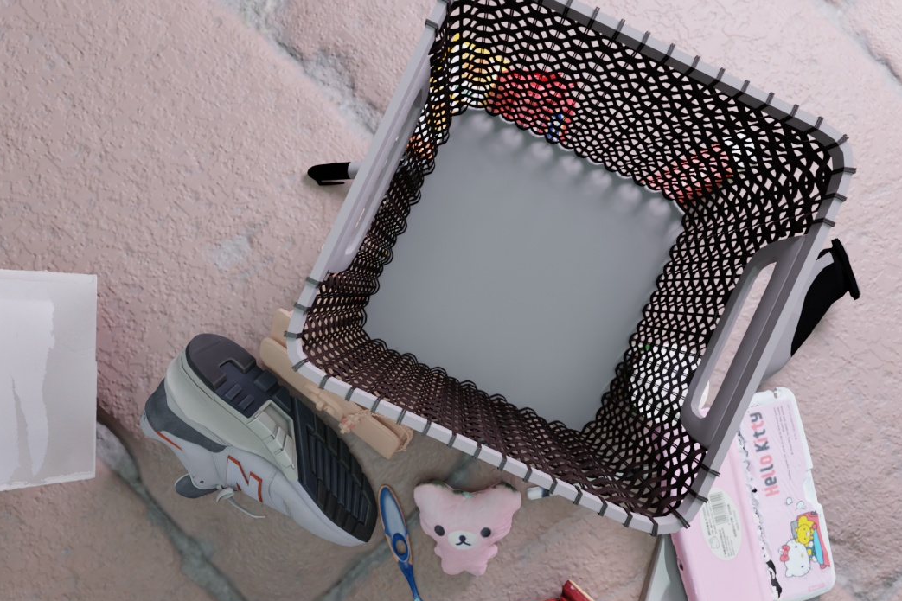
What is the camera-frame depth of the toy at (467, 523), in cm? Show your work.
Edge pixels: (413, 499), (521, 499)
Actual size parallel to the image plane ≈ 10.0 cm
Size in pixels = 521 − 413 = 108 px
Focal length ≈ 790 px
Distance from the camera = focal length × actual size ÷ size in pixels = 790 × 10.0 ÷ 108 = 73.1 cm
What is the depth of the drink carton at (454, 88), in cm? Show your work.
Edge pixels: (480, 43), (422, 157)
Actual size parallel to the image plane ≈ 12.0 cm
Size in pixels = √((480 − 422)² + (157 − 43)²) = 128 px
Distance from the camera = focal length × actual size ÷ size in pixels = 790 × 12.0 ÷ 128 = 74.1 cm
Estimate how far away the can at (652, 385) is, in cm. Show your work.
Edge pixels: (685, 346), (657, 422)
Actual size parallel to the image plane ≈ 7.2 cm
Size in pixels = √((685 − 657)² + (422 − 346)²) = 81 px
Distance from the camera = focal length × actual size ÷ size in pixels = 790 × 7.2 ÷ 81 = 70.2 cm
